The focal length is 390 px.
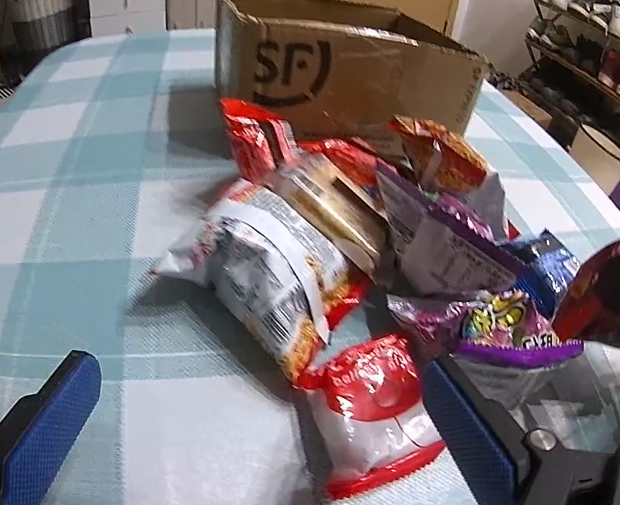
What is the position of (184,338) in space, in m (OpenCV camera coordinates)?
(-0.067, 0.047, 0.198)

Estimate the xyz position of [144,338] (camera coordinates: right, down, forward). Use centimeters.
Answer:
(-8.9, 4.7, 19.3)

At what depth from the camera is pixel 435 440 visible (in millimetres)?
155

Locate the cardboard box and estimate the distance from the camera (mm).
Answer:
[346,80], 281 mm

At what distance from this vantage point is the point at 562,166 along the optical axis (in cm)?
42.4

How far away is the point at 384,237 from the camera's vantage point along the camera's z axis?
23.8 cm

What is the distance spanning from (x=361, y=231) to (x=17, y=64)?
2.281m

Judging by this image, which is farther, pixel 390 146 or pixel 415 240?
pixel 390 146

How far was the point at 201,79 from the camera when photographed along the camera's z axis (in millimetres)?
423

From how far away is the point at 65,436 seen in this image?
0.237 ft

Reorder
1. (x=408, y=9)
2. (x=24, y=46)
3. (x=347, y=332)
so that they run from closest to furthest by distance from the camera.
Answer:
(x=347, y=332), (x=24, y=46), (x=408, y=9)

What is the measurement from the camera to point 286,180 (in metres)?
0.222

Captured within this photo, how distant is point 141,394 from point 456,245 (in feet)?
0.588

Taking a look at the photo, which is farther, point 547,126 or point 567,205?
point 547,126

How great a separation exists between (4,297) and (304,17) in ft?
1.336

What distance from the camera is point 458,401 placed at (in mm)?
87

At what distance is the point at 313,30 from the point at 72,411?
269mm

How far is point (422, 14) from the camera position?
2371 millimetres
